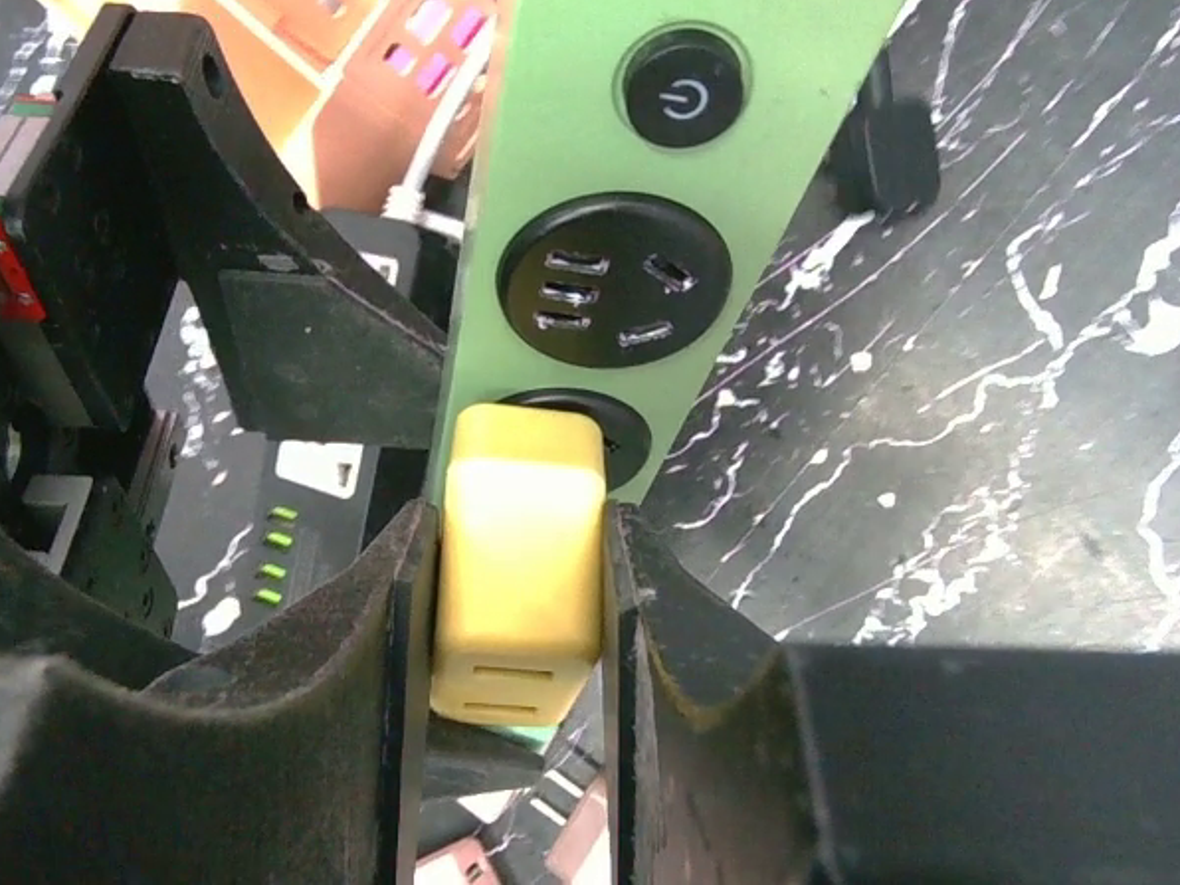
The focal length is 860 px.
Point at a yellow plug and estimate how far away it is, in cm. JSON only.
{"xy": [515, 539], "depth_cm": 13.2}
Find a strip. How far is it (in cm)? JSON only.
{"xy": [699, 151], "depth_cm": 10.9}
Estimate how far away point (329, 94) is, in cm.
27.7
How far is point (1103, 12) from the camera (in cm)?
28.0
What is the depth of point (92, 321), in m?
0.136
